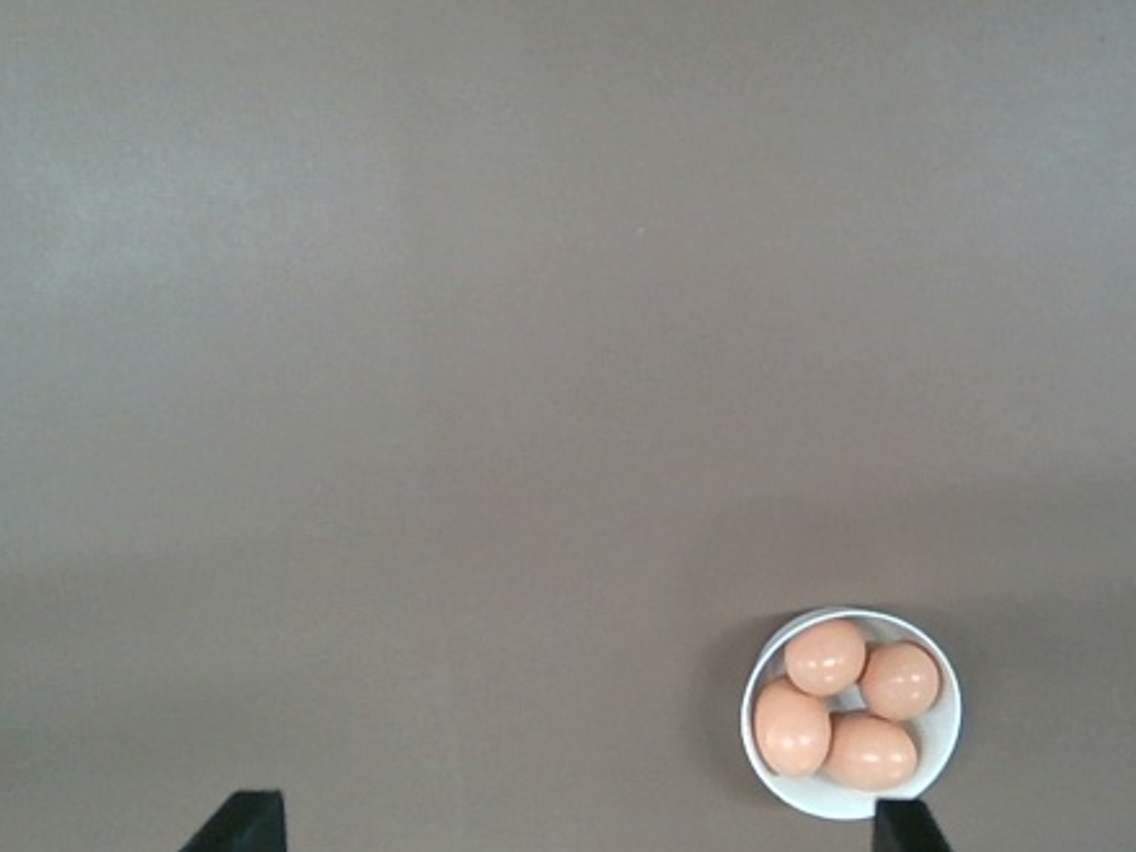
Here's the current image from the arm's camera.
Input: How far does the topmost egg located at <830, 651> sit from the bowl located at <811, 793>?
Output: 83 mm.
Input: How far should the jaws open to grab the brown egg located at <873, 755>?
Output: 47 mm.
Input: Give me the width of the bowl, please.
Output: 114 mm.
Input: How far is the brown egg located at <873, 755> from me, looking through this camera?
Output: 530 mm.
